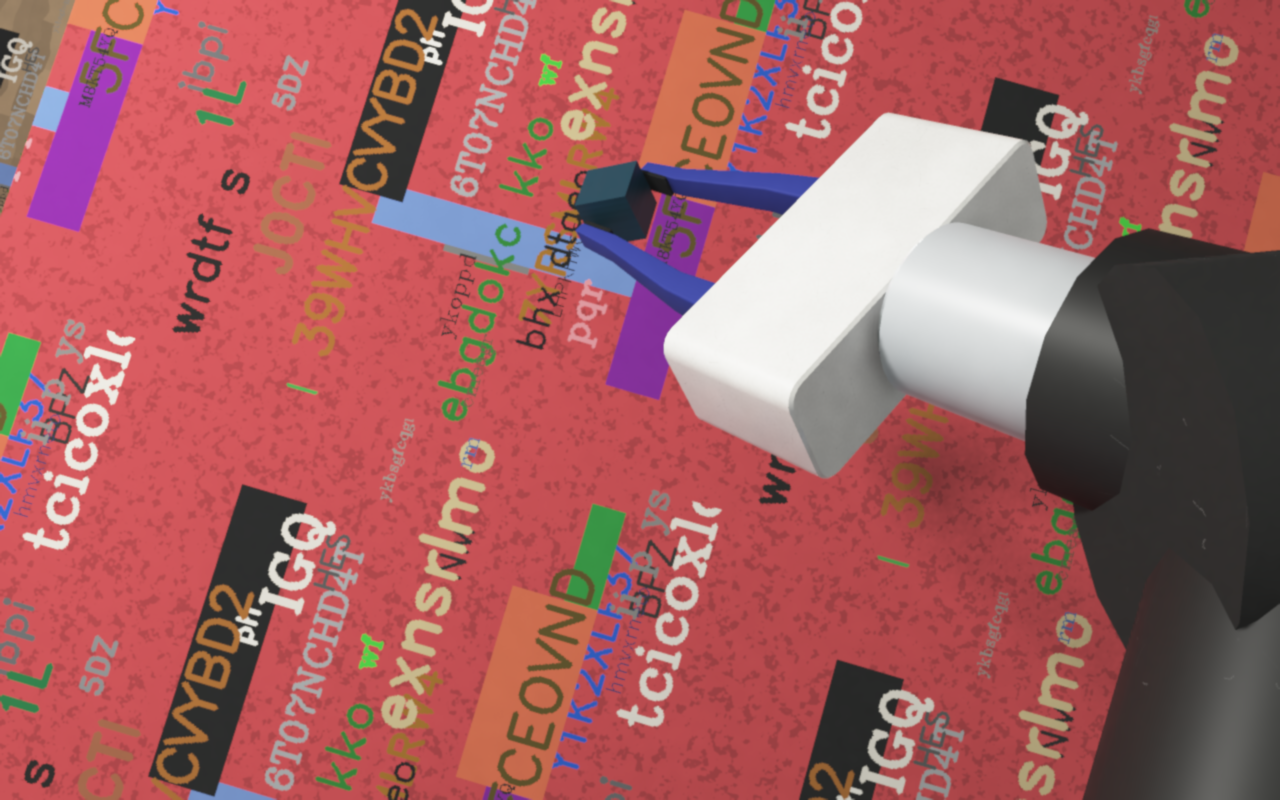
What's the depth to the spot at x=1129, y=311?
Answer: about 11.7 inches
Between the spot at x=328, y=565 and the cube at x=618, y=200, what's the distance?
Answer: about 10.8 inches
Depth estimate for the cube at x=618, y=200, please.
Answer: about 19.0 inches
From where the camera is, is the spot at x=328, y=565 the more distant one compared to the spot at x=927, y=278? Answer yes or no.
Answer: yes
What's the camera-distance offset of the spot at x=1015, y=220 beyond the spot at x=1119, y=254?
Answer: about 3.3 inches
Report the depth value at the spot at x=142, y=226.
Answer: about 26.0 inches
